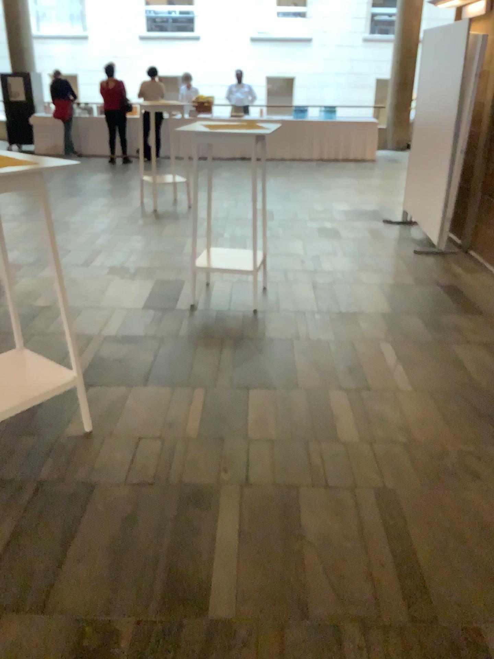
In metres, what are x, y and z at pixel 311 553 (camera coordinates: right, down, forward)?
(0.22, 0.78, 1.90)

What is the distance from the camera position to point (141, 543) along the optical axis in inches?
76.3

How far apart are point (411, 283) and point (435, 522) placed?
267cm

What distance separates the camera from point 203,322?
3672 millimetres

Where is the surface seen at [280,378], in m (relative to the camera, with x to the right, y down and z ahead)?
(0.18, 0.28, 3.03)

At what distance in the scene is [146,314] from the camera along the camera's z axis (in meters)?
3.78

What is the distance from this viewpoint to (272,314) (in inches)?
150

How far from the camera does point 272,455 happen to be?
7.88ft

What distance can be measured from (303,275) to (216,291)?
0.80 metres

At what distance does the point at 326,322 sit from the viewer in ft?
12.2

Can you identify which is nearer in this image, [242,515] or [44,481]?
[242,515]

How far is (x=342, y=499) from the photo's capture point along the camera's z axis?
2.15m

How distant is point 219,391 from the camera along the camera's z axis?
290cm

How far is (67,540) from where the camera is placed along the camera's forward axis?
1.95m

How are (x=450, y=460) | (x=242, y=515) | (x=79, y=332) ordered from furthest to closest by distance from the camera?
1. (x=79, y=332)
2. (x=450, y=460)
3. (x=242, y=515)

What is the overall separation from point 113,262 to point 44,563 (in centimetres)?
324

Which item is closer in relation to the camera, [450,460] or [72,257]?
[450,460]

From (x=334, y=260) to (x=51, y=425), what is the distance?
3.03m

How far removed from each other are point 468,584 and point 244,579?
73 cm

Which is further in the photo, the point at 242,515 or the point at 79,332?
the point at 79,332

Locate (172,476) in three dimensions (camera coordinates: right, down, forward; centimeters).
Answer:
(-31, 61, 227)

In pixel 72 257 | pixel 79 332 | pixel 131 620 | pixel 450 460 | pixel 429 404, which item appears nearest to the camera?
pixel 131 620

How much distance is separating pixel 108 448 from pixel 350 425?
1.11 meters
